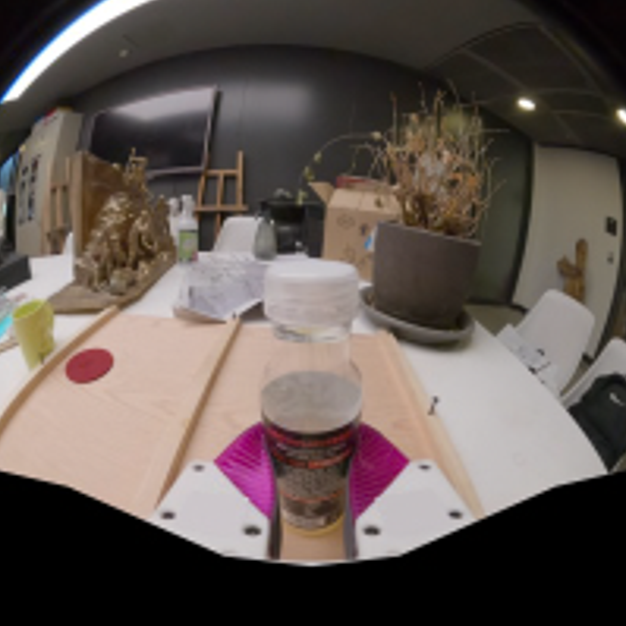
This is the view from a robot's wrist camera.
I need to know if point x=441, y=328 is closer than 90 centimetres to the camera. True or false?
true
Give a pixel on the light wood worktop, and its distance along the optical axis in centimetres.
x=117, y=401, 25.7 centimetres
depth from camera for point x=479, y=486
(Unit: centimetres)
19.7 centimetres
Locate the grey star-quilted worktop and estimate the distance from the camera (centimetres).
not visible
